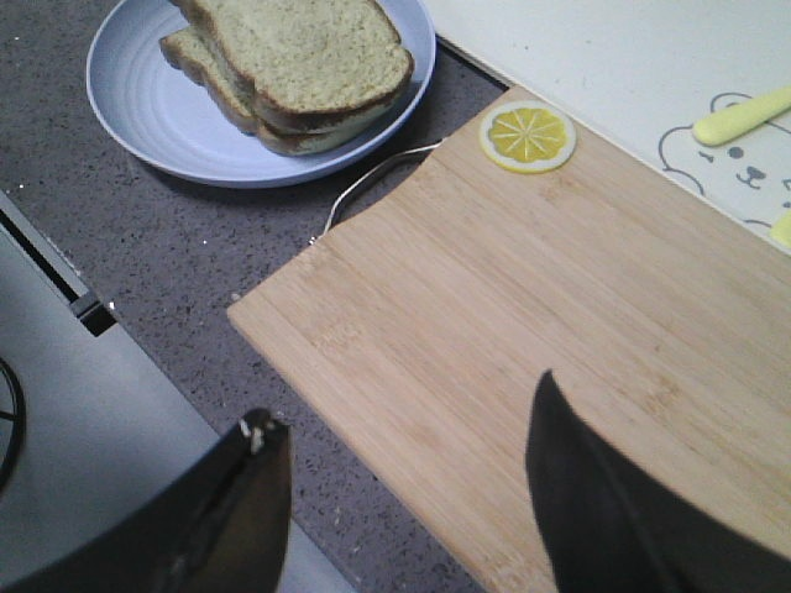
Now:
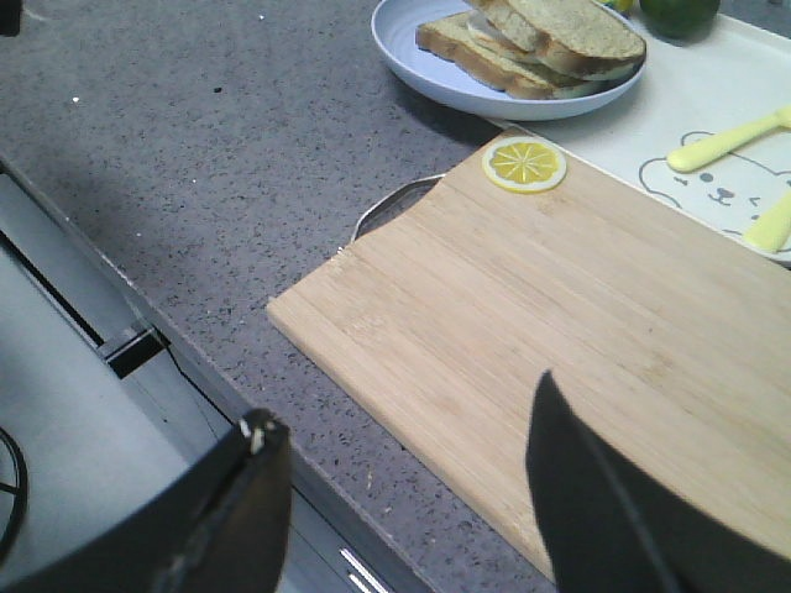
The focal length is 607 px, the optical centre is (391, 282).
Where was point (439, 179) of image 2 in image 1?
[429, 153]
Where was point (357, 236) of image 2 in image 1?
[332, 224]
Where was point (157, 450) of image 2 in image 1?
[153, 379]
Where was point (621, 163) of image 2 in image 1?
[638, 134]
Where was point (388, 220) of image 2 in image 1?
[369, 204]
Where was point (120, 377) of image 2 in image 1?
[94, 335]
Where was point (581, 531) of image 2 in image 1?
on the gripper
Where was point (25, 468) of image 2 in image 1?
[22, 395]
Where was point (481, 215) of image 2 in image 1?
[474, 200]
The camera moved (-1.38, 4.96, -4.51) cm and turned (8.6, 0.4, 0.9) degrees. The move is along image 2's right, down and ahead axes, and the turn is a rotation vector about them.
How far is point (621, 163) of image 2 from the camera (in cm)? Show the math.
Same point in image 1: (638, 134)
Lens distortion: small
Corrected for the turn = (638, 134) rotated by (-8.6, -0.4, -0.9) degrees = (625, 224)
Disparity in y = 224 - 163 = 61 px
Pixels from centre = 224 - 282 = -58 px
Depth = (focal length * move down - pixels from centre * move ahead) / disparity = (607 * 4.96 - (-58) * (-4.51)) / 61 = (3010.72 - 261.58) / 61 = 2749.14 / 61 = 45.1 cm
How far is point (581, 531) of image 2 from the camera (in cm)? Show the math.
Same point in image 1: it moves with the camera, so can't triangulate
Depth by eye ~ 8.5 cm
